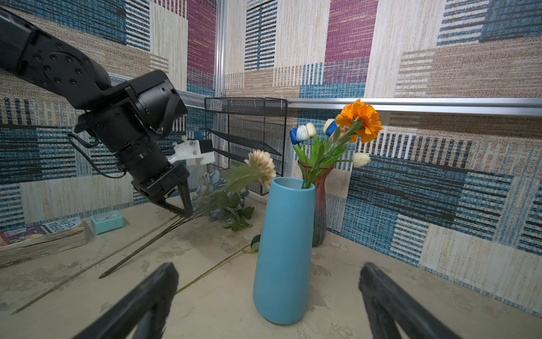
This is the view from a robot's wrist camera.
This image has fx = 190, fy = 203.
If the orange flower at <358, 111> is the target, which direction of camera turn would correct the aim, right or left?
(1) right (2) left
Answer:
1
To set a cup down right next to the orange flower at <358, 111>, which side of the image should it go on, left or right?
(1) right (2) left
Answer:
1
